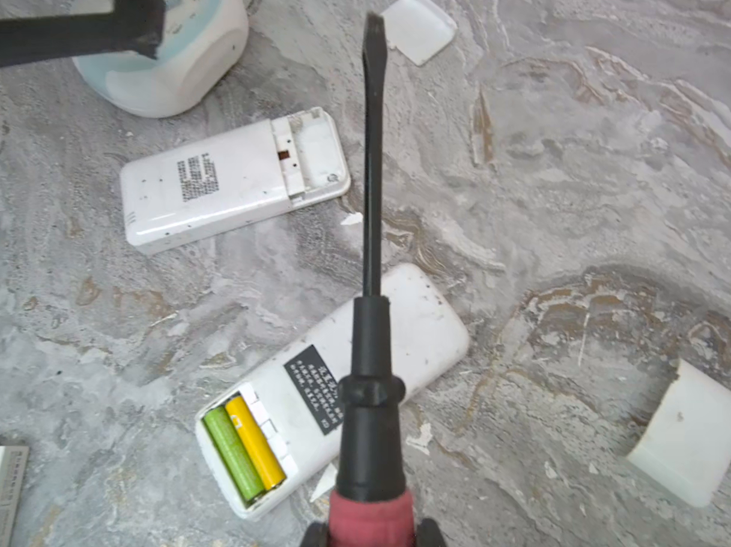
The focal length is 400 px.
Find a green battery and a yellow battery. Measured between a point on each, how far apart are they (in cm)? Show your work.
Green battery: pixel (218, 424), depth ~ 19.0 cm
Yellow battery: pixel (266, 465), depth ~ 18.2 cm
Difference across the image ~ 2.9 cm
Depth difference = 19.0 - 18.2 = 0.8 cm
Total distance = sqrt(difference across the image**2 + depth difference**2) = sqrt(2.9**2 + 0.8**2) = 3.0 cm
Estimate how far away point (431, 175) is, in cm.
23.7
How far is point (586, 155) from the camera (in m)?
0.23
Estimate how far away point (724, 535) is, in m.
0.18
